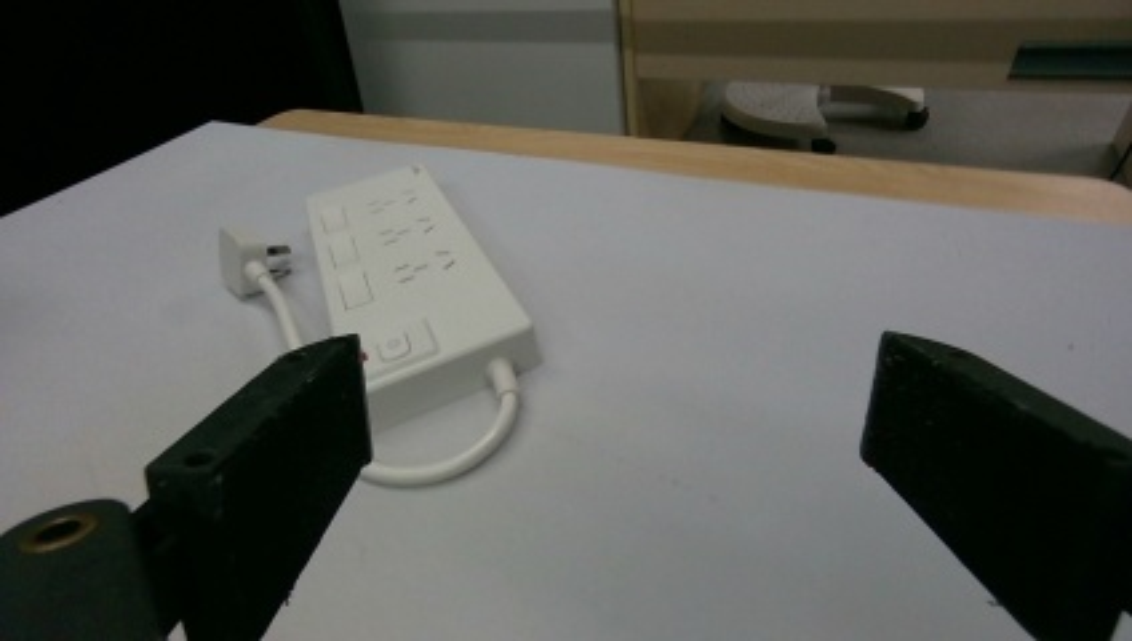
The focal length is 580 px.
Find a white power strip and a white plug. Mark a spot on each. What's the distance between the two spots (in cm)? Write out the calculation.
White power strip: pixel (417, 284), depth ~ 29.5 cm
White plug: pixel (249, 260), depth ~ 33.6 cm
Difference across the image ~ 11.0 cm
Depth difference = 33.6 - 29.5 = 4.1 cm
Straight-line distance = sqrt(difference across the image**2 + depth difference**2) = sqrt(11.0**2 + 4.1**2) = 11.7 cm
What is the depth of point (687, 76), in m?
1.413
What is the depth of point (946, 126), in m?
1.711
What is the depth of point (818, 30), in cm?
124.0
